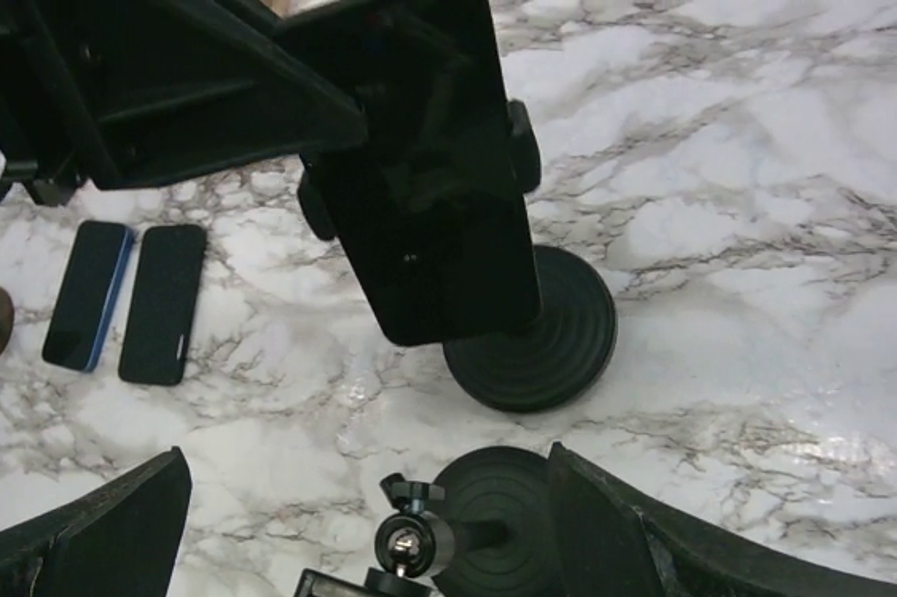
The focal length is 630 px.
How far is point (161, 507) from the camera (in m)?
0.13
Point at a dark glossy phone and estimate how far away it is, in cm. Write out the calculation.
Location: (164, 303)
Edges: (149, 384), (177, 224)
Apparent size = sqrt((177 - 149)**2 + (384 - 224)**2) = 162 px
Physical size ~ 14.8 cm
Depth = focal length * physical size / apparent size = 630 * 14.8 / 162 = 57.6 cm
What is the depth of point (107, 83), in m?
0.18
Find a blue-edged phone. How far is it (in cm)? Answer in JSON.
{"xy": [88, 295], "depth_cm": 59.2}
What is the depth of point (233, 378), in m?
0.52
